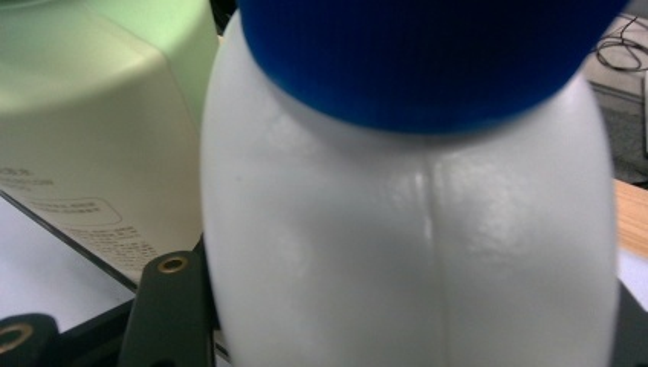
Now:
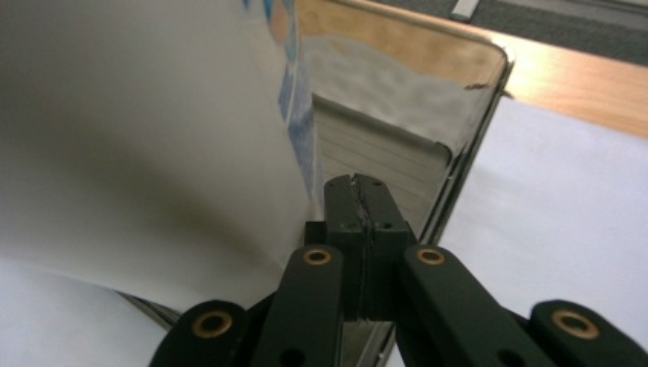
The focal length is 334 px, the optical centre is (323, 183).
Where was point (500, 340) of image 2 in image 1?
on the gripper
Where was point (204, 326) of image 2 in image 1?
on the gripper
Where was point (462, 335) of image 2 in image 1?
on the gripper
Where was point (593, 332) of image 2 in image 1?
on the gripper
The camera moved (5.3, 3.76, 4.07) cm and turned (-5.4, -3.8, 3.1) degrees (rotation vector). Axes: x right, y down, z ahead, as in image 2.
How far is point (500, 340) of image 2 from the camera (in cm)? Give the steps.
In image 1: it moves with the camera, so can't triangulate
Depth by eye ≈ 4.9 cm
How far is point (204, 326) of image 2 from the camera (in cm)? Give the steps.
In image 1: it moves with the camera, so can't triangulate
Depth by eye ≈ 5.5 cm
